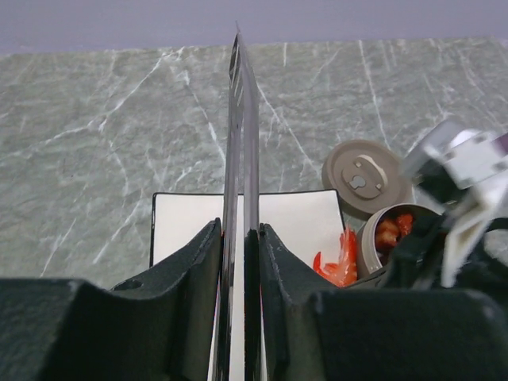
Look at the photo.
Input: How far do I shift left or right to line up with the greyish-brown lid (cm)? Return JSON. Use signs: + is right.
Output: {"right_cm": 14.4}
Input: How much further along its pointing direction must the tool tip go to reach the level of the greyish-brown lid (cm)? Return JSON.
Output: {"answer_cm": 20.3}
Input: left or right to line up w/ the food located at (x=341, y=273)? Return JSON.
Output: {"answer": "right"}
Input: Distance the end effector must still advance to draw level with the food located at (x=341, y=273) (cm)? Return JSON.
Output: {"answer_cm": 6.2}
